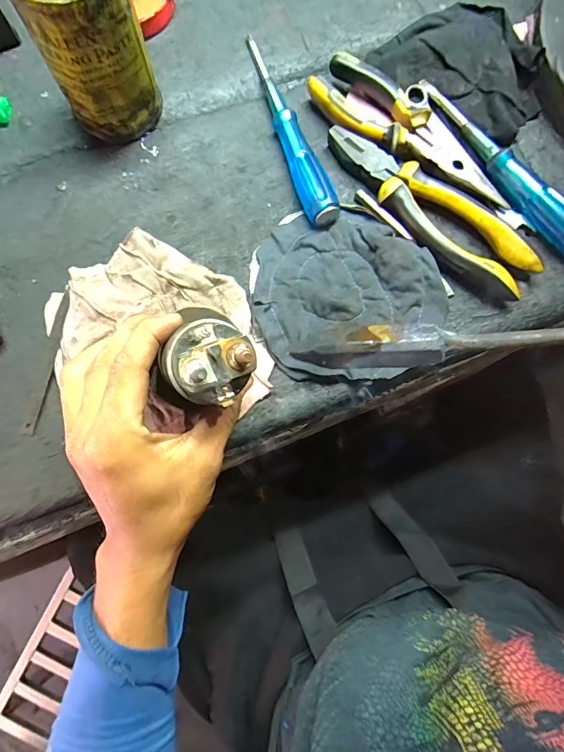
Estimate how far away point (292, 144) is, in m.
0.339
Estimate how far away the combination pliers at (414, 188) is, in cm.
33.2
